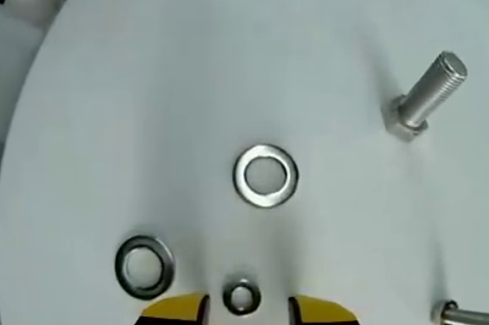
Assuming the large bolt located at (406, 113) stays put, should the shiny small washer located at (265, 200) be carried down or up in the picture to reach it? up
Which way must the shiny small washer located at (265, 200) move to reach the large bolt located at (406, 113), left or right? right
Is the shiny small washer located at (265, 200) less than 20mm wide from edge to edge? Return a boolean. false
